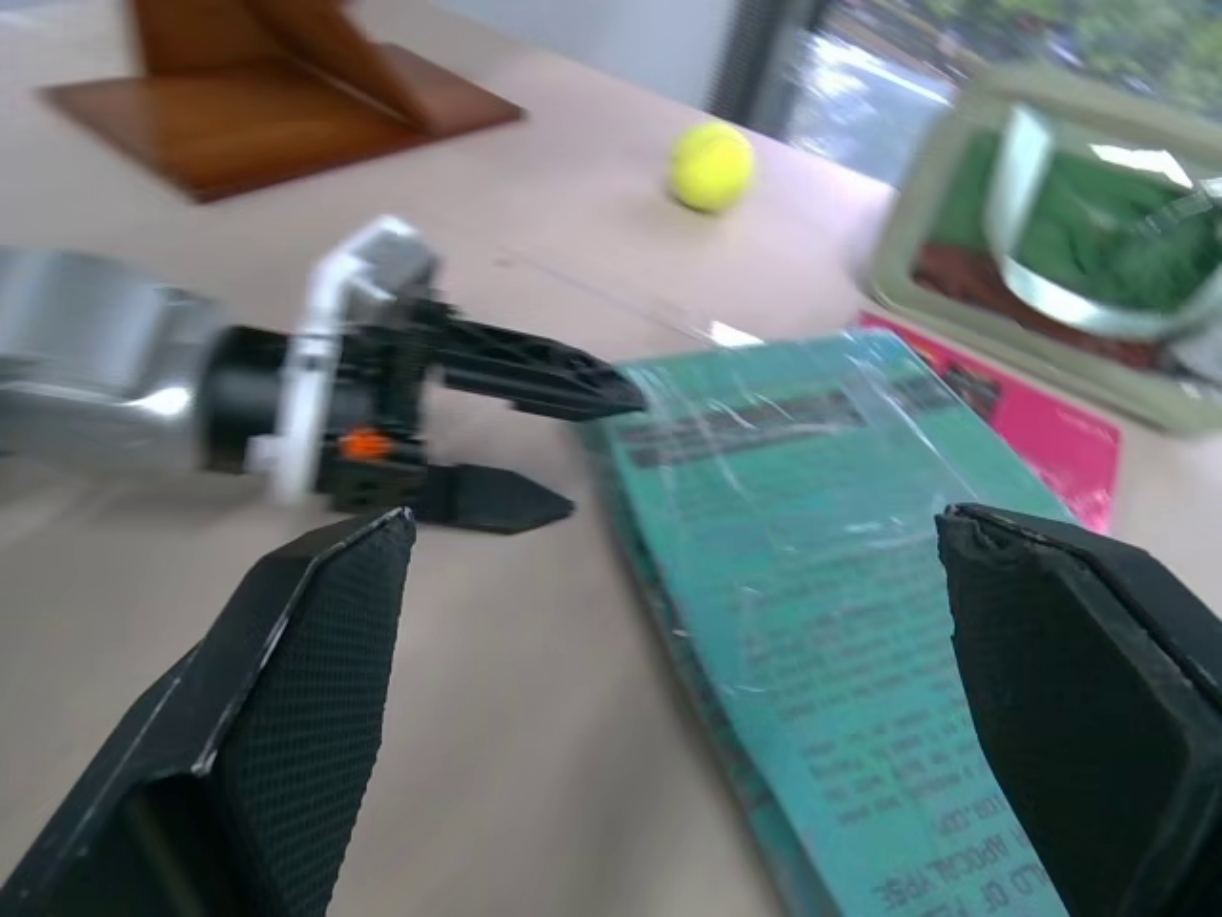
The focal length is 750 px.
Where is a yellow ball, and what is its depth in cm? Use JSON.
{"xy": [715, 161], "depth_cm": 52.3}
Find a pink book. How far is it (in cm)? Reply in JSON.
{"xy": [1062, 440], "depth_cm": 39.3}
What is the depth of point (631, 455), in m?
0.295
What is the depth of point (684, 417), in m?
0.312
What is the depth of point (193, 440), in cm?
22.1
